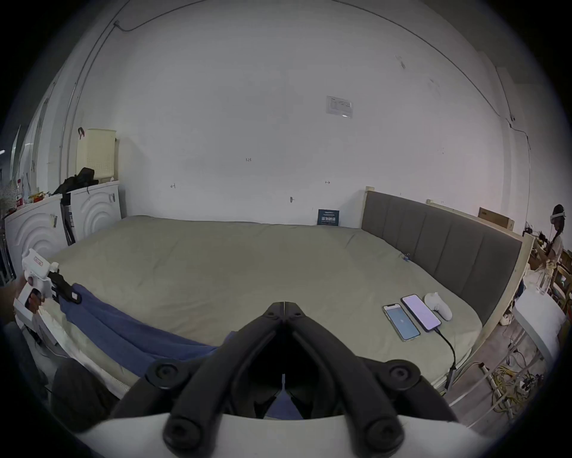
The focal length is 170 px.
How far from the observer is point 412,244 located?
26.57 inches

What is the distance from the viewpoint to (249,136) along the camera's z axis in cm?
110.0

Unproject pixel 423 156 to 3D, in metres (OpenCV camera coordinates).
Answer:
(1.355, -0.714, 1.209)

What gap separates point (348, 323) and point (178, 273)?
0.58 m

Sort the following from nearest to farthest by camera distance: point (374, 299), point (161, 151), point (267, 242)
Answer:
point (374, 299) → point (267, 242) → point (161, 151)

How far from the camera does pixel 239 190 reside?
3.981 feet

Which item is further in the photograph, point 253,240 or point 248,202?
point 248,202

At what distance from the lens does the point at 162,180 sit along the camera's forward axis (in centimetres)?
112.5

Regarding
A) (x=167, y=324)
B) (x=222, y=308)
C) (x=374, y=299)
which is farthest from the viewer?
(x=374, y=299)

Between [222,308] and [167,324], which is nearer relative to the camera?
[167,324]

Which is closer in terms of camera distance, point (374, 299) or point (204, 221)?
point (374, 299)

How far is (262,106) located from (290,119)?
23.2cm

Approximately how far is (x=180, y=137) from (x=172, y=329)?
4.394 ft

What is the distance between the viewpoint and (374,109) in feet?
3.52

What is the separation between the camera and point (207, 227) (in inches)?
40.69

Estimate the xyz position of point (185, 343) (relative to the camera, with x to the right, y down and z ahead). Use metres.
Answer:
(-0.221, 0.251, 0.274)

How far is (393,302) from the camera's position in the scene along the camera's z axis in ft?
1.47

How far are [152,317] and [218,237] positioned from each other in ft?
1.96

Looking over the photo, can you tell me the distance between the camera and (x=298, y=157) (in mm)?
1177

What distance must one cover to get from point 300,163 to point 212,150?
0.67m

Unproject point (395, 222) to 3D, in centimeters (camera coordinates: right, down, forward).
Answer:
(61.8, -3.8, 83.4)

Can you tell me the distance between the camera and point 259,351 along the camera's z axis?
62mm

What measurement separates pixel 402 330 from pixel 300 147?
1220 millimetres
